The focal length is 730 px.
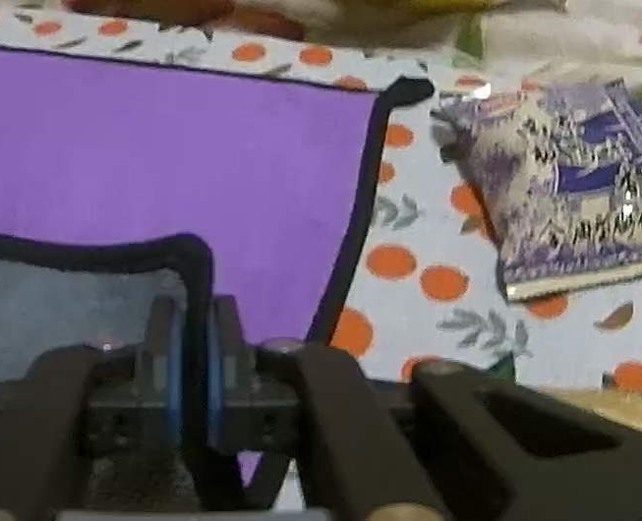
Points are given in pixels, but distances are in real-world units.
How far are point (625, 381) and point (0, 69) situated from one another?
0.384m

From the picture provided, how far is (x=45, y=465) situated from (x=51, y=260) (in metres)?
0.117

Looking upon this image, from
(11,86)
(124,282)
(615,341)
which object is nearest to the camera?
(124,282)

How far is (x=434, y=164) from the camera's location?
0.357 meters

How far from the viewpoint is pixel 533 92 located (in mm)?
339

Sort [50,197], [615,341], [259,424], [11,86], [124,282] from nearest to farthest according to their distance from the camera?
[259,424], [124,282], [615,341], [50,197], [11,86]

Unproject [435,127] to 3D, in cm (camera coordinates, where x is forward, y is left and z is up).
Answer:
(38.2, -6.2, 6.9)

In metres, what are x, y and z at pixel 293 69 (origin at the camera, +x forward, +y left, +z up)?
(0.423, 0.015, 0.113)

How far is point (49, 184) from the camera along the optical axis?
1.073ft

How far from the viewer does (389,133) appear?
14.75 inches

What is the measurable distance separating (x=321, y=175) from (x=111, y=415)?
26.0 centimetres

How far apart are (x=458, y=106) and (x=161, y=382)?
28.4cm

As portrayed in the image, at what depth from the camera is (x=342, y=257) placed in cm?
30.1

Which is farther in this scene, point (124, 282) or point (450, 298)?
point (450, 298)

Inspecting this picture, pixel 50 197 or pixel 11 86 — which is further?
pixel 11 86

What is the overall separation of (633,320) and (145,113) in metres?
0.264

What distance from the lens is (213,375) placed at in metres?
0.102

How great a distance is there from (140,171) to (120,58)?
0.392ft

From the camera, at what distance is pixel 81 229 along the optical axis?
30.6 cm

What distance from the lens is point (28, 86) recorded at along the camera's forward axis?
0.392 m

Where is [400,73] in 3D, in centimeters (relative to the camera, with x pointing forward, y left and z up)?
(42.1, -4.9, 10.9)

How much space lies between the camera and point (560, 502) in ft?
0.212
